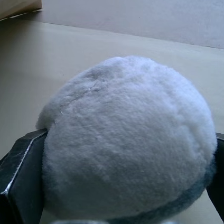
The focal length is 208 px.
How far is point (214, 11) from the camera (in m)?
0.180
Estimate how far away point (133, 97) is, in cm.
7.0
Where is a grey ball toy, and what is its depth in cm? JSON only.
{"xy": [125, 144], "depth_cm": 6.5}
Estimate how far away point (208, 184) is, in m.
0.075
